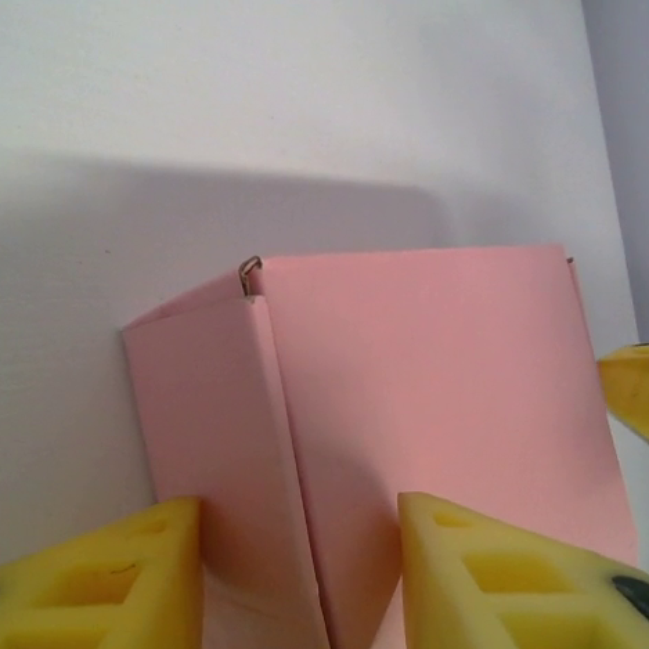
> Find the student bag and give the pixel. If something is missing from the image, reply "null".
null
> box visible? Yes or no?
yes
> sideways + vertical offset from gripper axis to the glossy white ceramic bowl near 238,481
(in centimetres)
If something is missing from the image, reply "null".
null
